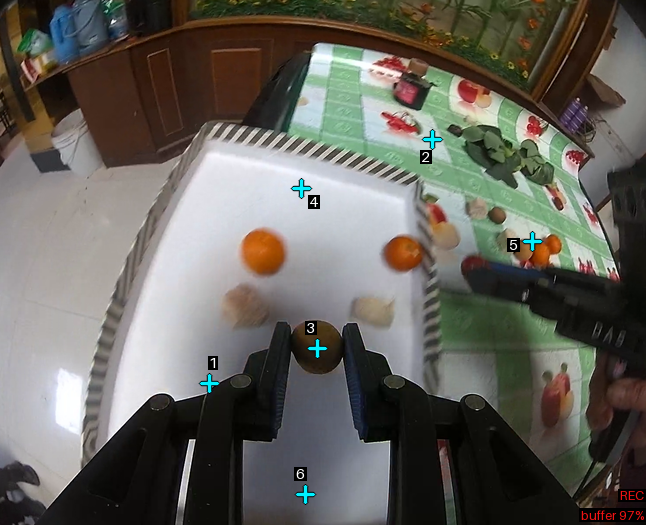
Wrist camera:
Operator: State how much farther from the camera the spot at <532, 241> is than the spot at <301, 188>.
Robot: 2.0 inches.
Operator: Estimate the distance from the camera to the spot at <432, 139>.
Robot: 14.5 inches.
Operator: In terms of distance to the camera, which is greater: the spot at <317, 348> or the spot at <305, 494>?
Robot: The spot at <305, 494>.
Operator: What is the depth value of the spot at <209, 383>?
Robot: 6.2 inches.
